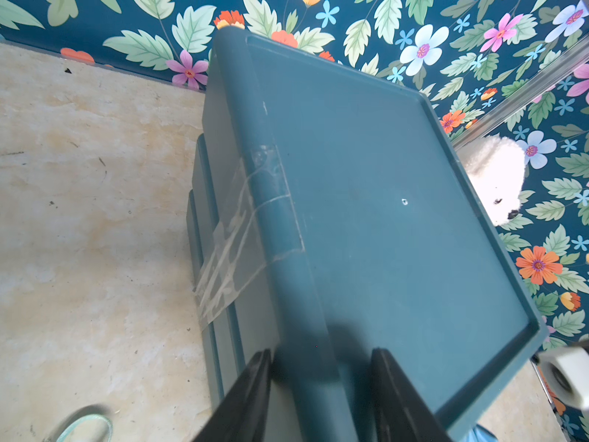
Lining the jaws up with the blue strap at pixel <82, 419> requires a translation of 7.7 inches left and 5.3 inches down.
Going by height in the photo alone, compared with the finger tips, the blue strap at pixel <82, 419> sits lower.
